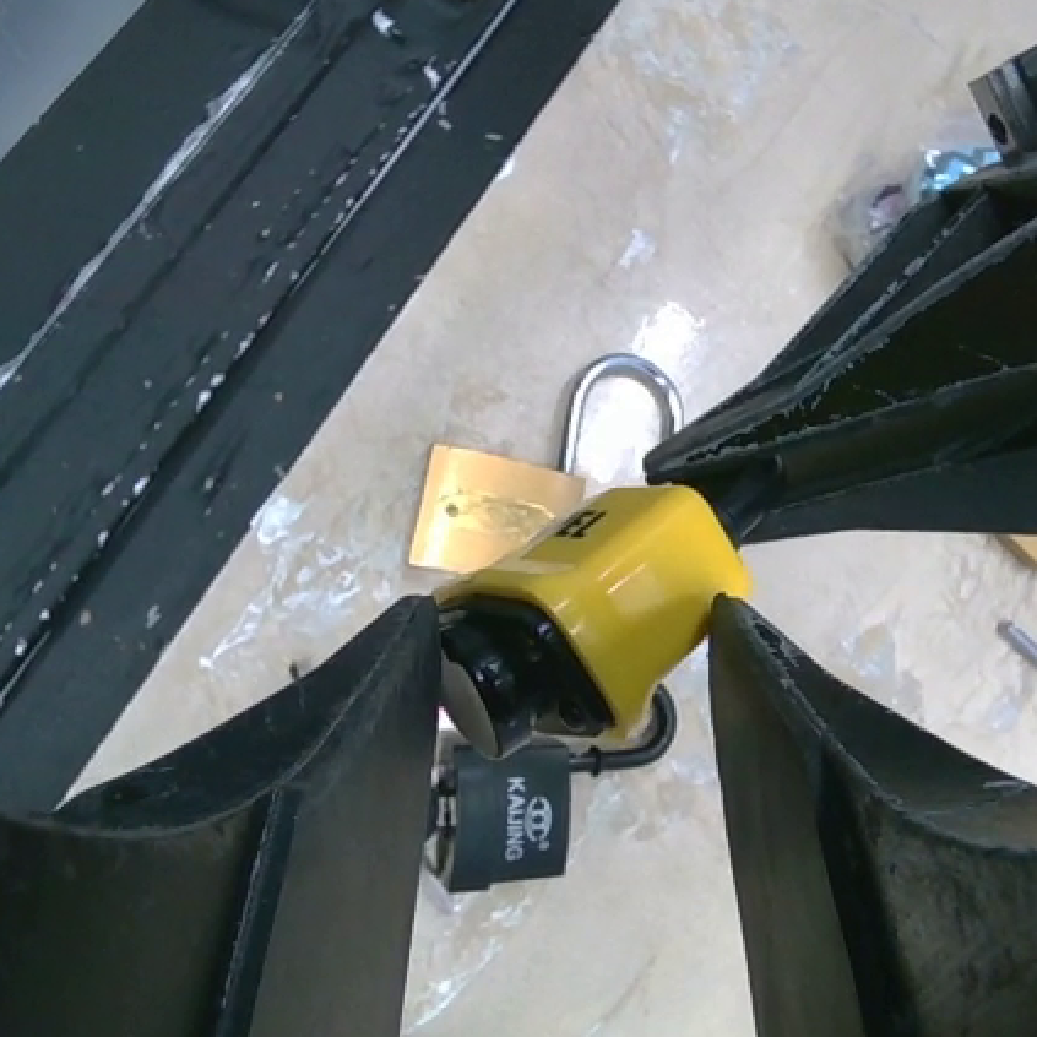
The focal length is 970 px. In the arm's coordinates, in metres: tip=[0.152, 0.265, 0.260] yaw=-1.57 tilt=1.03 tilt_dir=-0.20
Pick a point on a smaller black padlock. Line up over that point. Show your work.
Smaller black padlock: pixel (503, 812)
Going straight down, the gripper lands at: (576, 618)
Error right in the picture: about 0.043 m (measured in the arm's xy plane; from this camera angle, the point appears left of the landing spot)
Error up in the picture: about -0.073 m
Picture right, in the arm's axes = (cos(yaw), sin(yaw)) = (cos(-1.57), sin(-1.57)) = (0.001, -1.000)
Picture up, in the arm's axes = (-sin(yaw), cos(yaw)) = (1.000, 0.001)
Move = error right * picture right + error up * picture up = 0.043 * (0.001, -1.000) + (-0.073) * (1.000, 0.001) = (-0.073, -0.043) m
Goal = tip + move = (0.152, 0.265) + (-0.073, -0.043) = (0.079, 0.222) m
Distance to move = sqrt((-0.073)^2 + (-0.043)^2) = 0.085 m
Lined up before moving (within 0.02 m)? 0.085 >= 0.02, so no
